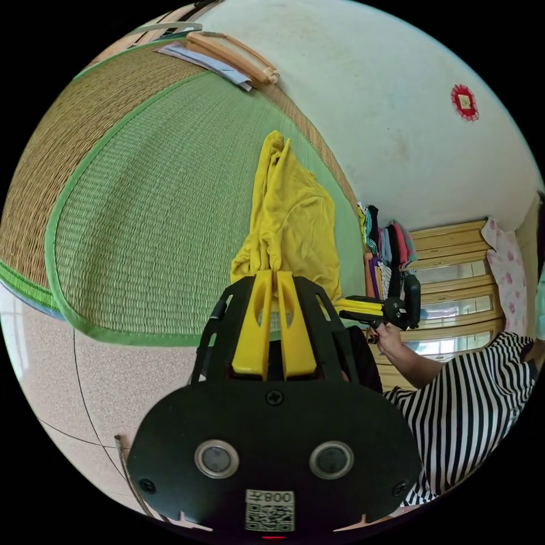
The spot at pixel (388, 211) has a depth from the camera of 47.8 inches.
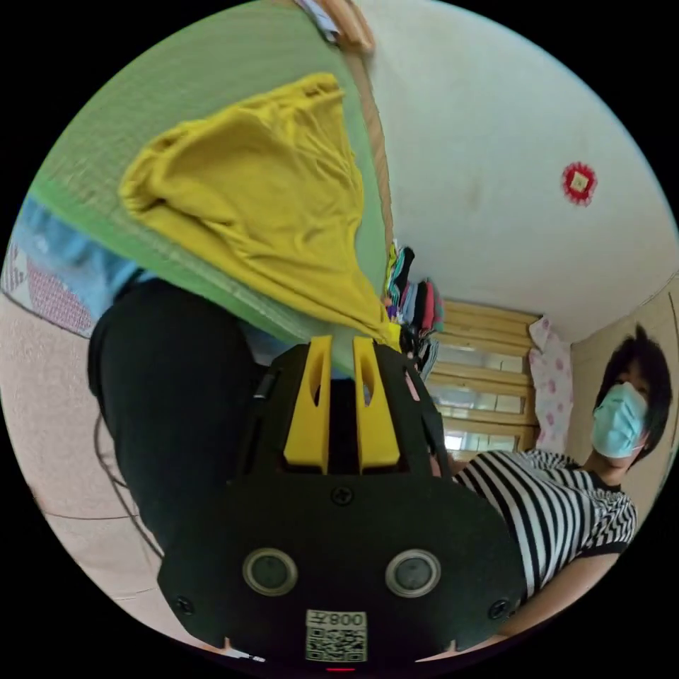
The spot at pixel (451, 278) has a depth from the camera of 56.6 inches.
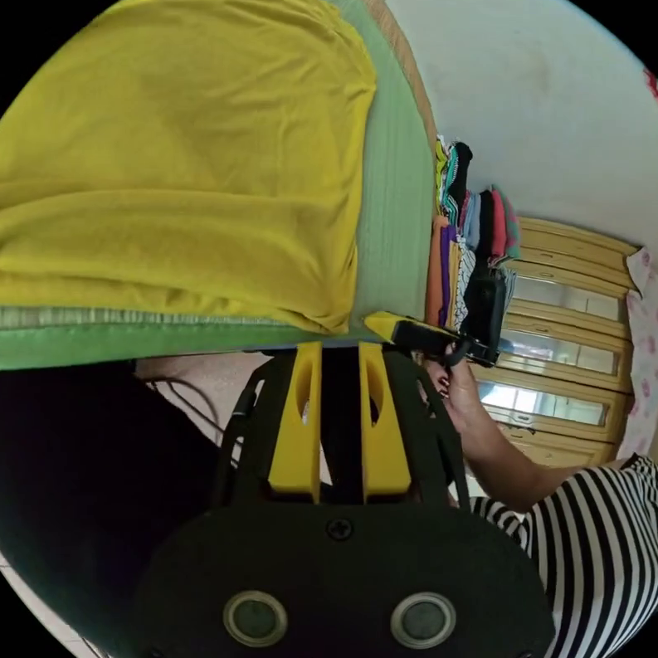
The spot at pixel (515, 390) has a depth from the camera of 49.8 inches.
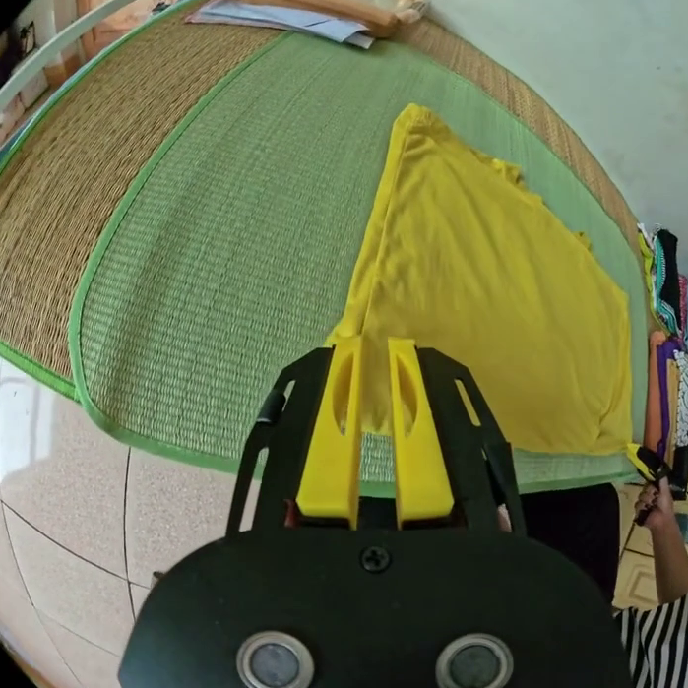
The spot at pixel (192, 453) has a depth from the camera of 5.5 inches.
